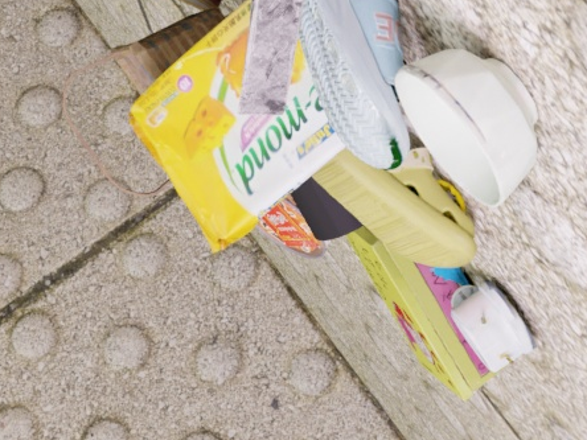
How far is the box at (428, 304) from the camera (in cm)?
135.0
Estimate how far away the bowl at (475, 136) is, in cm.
83.8
